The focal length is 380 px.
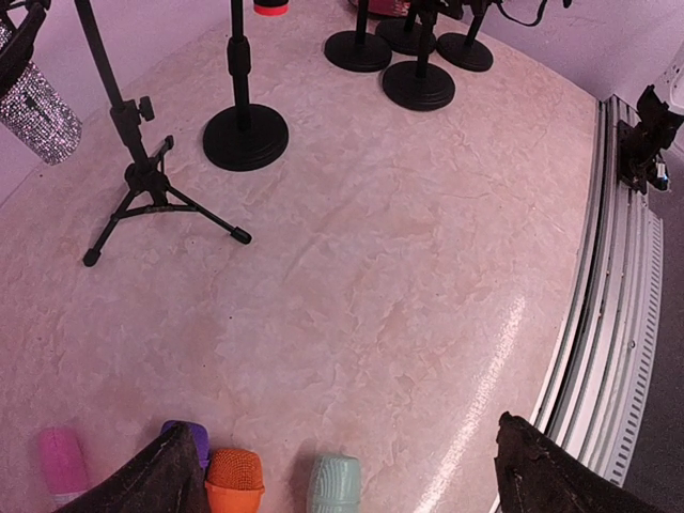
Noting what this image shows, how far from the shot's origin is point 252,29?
1.908 ft

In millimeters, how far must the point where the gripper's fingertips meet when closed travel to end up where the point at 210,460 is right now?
242

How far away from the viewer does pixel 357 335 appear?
1.186 ft

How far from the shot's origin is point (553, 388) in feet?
1.169

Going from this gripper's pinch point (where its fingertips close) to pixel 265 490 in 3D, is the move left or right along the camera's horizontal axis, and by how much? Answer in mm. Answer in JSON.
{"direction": "left", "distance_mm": 70}

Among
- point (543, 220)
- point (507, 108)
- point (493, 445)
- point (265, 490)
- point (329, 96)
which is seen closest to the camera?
point (265, 490)

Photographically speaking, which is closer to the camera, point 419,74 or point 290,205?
point 290,205

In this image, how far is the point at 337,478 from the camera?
0.264 m

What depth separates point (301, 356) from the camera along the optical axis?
1.136 ft

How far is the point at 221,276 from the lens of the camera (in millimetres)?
372

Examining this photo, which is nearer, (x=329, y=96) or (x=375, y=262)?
(x=375, y=262)

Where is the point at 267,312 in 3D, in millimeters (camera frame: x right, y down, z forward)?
(-73, 54, 361)

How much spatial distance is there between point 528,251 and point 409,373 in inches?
8.61

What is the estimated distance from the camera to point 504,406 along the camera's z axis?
343 mm

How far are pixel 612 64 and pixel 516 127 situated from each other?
0.406 meters

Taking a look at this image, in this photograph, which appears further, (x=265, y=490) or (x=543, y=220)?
(x=543, y=220)

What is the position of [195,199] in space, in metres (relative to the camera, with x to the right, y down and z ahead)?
(-0.171, -0.067, 0.410)

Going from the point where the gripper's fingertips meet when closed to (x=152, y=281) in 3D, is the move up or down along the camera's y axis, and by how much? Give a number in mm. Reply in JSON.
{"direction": "up", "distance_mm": 25}

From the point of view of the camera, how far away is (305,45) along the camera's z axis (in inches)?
22.36

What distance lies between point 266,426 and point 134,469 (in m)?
0.270

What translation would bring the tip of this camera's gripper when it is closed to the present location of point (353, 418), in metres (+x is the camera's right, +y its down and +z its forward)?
(0.008, 0.097, 0.231)

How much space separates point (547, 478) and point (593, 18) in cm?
89.8

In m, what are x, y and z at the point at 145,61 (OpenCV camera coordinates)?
(-0.317, -0.314, 0.493)

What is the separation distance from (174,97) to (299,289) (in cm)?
35.0

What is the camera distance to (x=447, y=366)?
0.357m

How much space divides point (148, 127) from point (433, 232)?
0.402 m

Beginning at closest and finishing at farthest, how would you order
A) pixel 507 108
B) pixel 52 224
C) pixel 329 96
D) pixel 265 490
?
1. pixel 265 490
2. pixel 52 224
3. pixel 329 96
4. pixel 507 108
